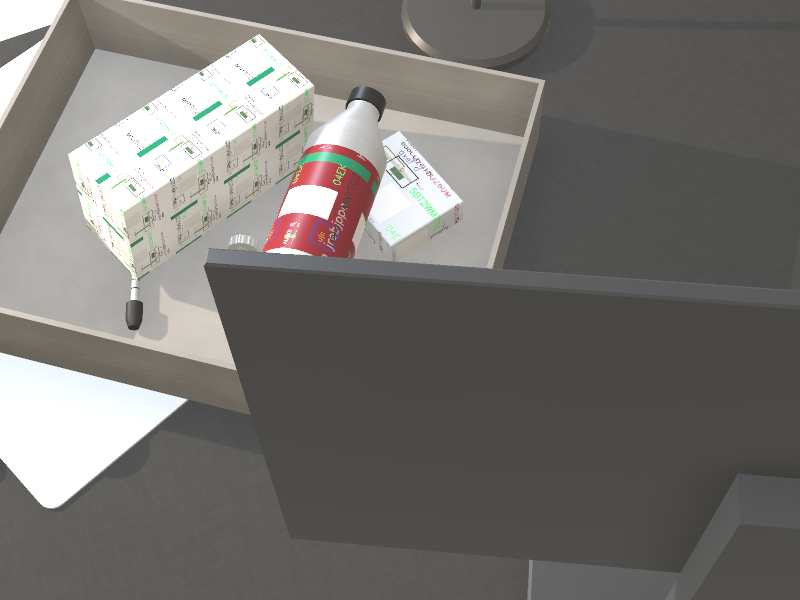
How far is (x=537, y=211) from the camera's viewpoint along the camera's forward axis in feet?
3.269

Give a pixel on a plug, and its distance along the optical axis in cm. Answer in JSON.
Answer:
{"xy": [134, 307], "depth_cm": 94.1}

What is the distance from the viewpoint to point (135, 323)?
3.075 feet

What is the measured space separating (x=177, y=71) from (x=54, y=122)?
11.3 centimetres

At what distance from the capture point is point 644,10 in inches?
43.22

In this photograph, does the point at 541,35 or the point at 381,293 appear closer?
the point at 381,293

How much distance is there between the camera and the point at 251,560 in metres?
0.860

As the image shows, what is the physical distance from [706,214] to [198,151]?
405 millimetres

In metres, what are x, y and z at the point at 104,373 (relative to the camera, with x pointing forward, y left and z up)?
(0.921, 0.220, -0.055)

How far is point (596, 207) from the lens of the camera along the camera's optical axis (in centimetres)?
99.7

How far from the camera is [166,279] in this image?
968 mm

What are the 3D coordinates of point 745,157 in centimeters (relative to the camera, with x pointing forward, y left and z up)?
(101.7, -28.4, 11.7)

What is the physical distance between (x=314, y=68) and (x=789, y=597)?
22.67 inches

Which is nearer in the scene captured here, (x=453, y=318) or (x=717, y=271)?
(x=453, y=318)

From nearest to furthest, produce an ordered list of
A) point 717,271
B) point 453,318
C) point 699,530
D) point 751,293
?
point 751,293 < point 453,318 < point 699,530 < point 717,271

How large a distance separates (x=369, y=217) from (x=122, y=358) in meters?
0.217

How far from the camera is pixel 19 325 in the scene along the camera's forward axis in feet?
2.903

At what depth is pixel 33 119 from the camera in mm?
1003
